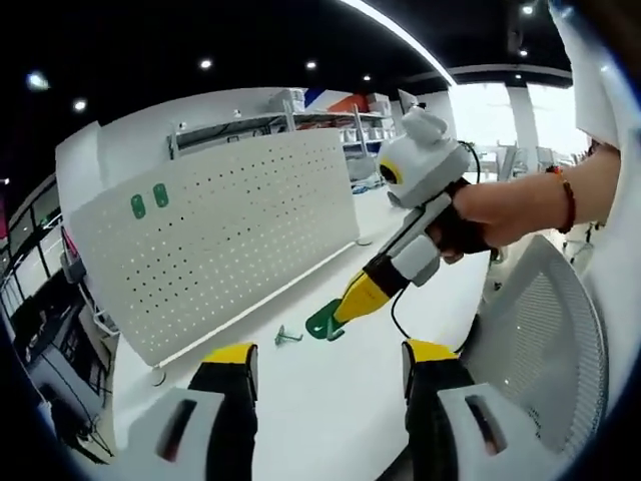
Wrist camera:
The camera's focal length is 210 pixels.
- how far away is point 338,269 from the camera in this shot
- ~56 centimetres
- What's the range from the camera to the white table seen at 331,411?
- ~21 centimetres
- What's the range from the camera to the white pegboard seen at 231,236?
- ~41 centimetres
- Compare the depth of point 434,135 and the green hook seen at 322,324. Which is farther?
- the green hook seen at 322,324
- Tell me the distance between the green hook seen at 322,324 and point 389,264.
- ~8 centimetres
- Of the two, point 385,363 and point 389,264, which is closest to the camera?
- point 389,264
